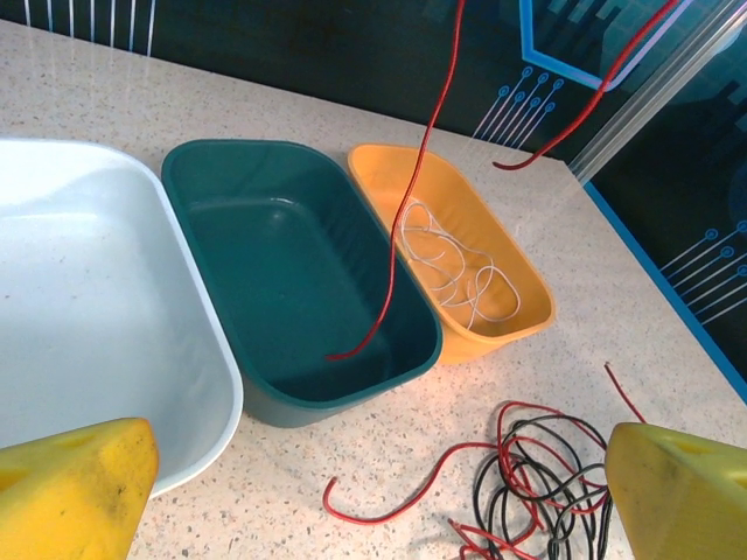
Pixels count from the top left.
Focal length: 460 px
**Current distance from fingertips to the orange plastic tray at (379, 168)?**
438 millimeters.

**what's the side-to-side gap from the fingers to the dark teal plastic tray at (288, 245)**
86 millimeters left.

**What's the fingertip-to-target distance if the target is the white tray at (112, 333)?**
275 millimeters.

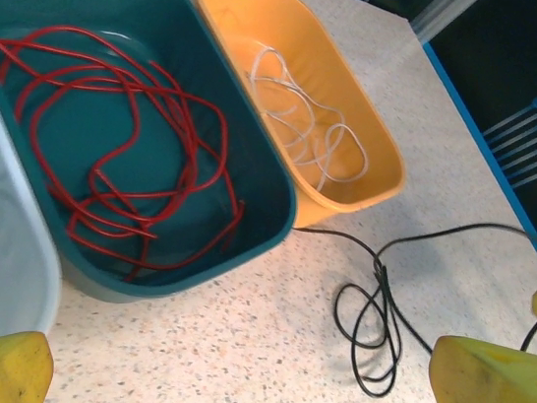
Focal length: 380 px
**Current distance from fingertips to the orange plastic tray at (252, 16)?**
393 millimeters.

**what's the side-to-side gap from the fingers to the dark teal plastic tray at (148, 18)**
79 millimeters left.

